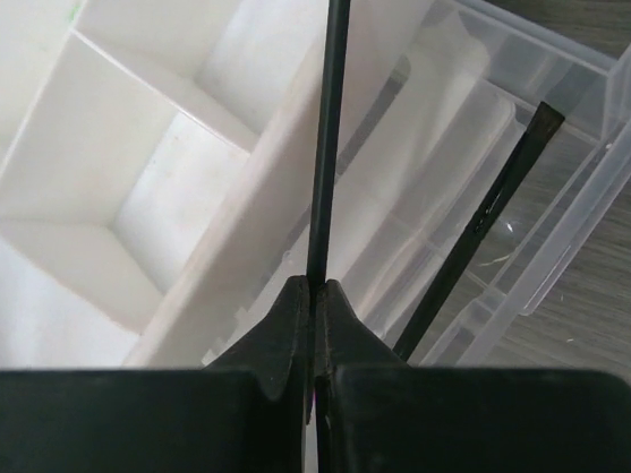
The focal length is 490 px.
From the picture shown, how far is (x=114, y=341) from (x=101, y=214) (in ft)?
0.148

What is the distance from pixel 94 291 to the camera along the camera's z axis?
145 millimetres

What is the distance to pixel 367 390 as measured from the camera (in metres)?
0.034

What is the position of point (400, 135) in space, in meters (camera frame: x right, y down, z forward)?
(0.034, -0.041, 0.197)

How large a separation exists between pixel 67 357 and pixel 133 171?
77 millimetres

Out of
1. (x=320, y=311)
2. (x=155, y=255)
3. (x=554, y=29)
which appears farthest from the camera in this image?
(x=554, y=29)

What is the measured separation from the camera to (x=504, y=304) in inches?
6.14

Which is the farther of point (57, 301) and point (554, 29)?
point (554, 29)

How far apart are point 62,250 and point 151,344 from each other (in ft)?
0.142

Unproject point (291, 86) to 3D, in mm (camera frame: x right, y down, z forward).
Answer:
(-6, -37, 119)

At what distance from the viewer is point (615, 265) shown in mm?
274

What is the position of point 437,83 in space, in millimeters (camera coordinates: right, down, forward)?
(48, -60, 189)

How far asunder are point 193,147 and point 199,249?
1.83 inches

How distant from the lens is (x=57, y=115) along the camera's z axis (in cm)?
13.9

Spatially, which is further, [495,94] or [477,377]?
[495,94]

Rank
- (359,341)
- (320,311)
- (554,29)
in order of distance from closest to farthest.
1. (359,341)
2. (320,311)
3. (554,29)

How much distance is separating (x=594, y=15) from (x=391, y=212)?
20.2 cm

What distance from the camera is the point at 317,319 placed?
0.110 metres

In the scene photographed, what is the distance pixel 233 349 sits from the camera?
0.300 ft

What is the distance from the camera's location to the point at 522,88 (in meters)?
0.166

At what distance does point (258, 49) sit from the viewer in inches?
5.84

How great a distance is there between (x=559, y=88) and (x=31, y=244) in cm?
16.6
